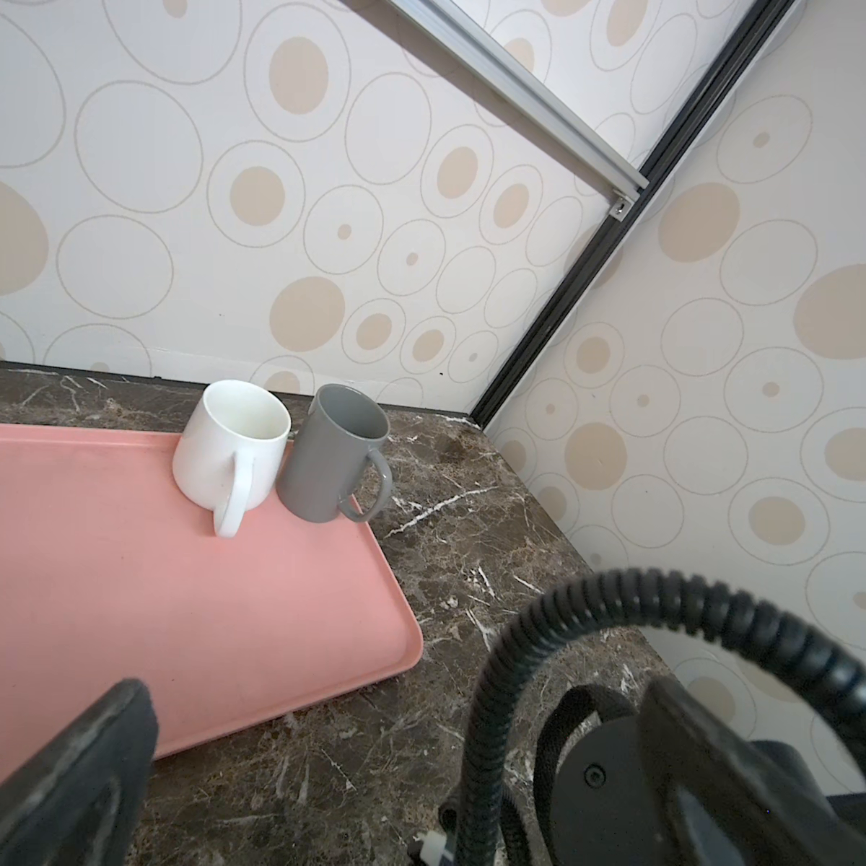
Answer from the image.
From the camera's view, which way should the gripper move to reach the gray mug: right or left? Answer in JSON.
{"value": "left"}
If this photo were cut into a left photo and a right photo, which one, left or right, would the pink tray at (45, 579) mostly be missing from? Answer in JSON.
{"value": "right"}
